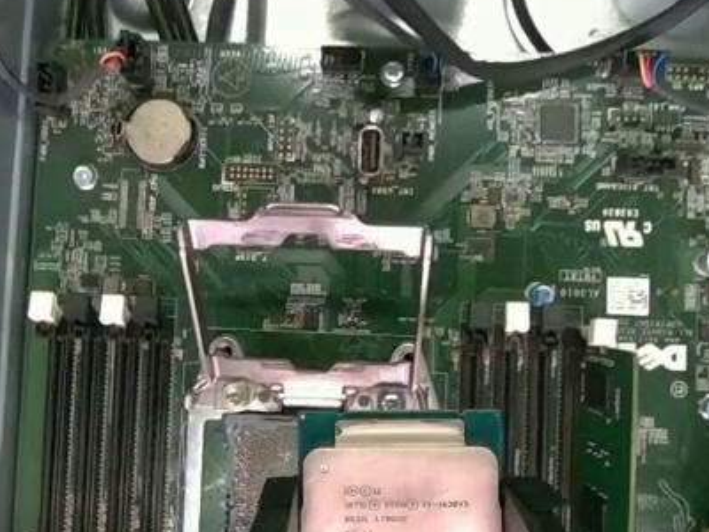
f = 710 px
Report the depth value at the spot at column 282, row 158.
about 21.8 centimeters
Report the depth value at the spot at column 670, row 258.
about 21.4 centimeters
Report the depth value at the raised cpu cover at column 307, row 229.
about 21.4 centimeters
Report the depth value at the spot at column 498, row 132.
about 21.7 centimeters
Report the depth value at the spot at column 585, row 414.
about 20.1 centimeters
Report the depth value at the spot at column 610, row 531.
about 18.7 centimeters
